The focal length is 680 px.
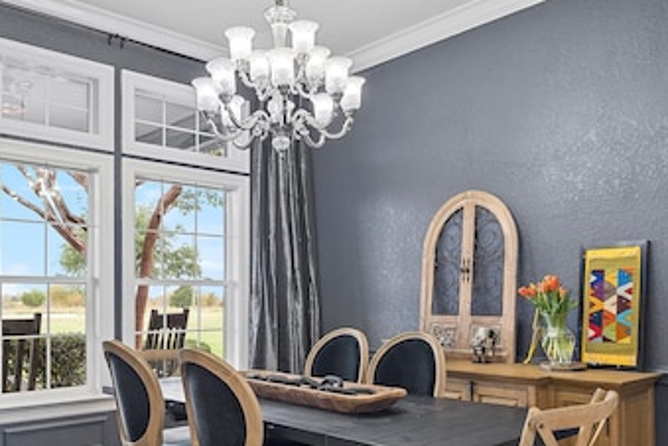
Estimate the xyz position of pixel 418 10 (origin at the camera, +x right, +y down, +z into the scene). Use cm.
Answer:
(54, -135, 461)

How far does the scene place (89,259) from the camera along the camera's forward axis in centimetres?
442

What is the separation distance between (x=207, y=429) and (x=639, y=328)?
2.35 metres

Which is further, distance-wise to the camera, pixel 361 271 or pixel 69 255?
pixel 361 271

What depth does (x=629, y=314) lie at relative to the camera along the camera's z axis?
3.59 metres

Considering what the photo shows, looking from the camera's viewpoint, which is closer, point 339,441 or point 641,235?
point 339,441

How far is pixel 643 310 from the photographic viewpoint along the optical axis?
3.60m

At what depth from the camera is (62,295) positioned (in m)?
4.31

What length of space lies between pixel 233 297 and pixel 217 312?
0.17 m

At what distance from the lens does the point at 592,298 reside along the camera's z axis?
375cm

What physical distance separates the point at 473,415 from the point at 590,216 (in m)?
1.71

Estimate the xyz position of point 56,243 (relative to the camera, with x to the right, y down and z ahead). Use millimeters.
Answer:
(-1791, 138, 4331)

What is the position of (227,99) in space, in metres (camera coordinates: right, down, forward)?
(-0.49, -0.56, 3.20)

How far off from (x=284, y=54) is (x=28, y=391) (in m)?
2.70

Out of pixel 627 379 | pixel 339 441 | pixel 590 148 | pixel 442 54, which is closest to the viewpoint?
pixel 339 441

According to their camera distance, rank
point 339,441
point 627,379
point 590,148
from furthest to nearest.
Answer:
point 590,148
point 627,379
point 339,441

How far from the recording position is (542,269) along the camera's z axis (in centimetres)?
406

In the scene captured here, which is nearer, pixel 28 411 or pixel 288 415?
pixel 288 415

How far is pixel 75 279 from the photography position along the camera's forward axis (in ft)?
14.3

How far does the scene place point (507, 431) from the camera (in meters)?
2.35

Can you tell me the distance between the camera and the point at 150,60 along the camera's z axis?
483cm

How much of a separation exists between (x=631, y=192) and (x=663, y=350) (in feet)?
2.79

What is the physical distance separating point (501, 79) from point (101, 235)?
2739 millimetres
